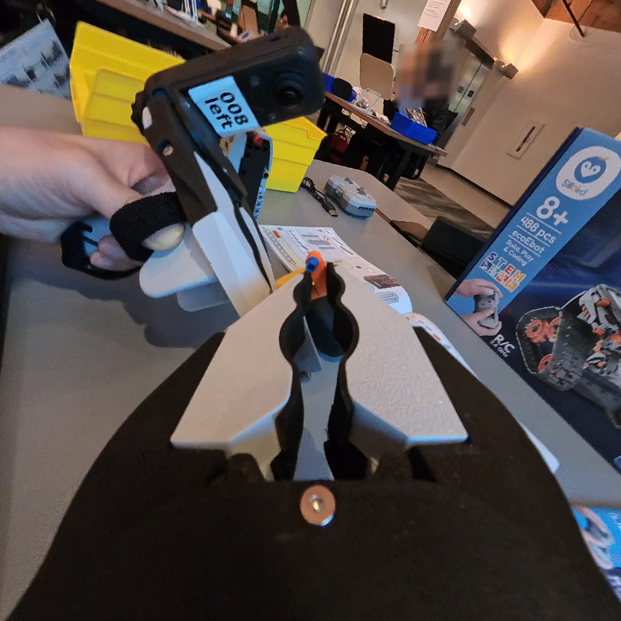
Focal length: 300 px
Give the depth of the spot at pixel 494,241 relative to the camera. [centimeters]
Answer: about 33.4 centimetres
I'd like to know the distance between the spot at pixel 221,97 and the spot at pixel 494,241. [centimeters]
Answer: about 31.4 centimetres
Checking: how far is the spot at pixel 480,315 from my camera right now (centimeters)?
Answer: about 35.8 centimetres
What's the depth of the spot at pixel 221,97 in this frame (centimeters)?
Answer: about 18.2 centimetres
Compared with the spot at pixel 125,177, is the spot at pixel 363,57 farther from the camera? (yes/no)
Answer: yes
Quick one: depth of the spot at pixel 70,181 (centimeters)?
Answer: about 14.9 centimetres
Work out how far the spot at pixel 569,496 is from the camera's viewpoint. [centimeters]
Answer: about 23.1 centimetres
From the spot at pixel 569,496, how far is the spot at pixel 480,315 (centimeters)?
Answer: about 18.9 centimetres
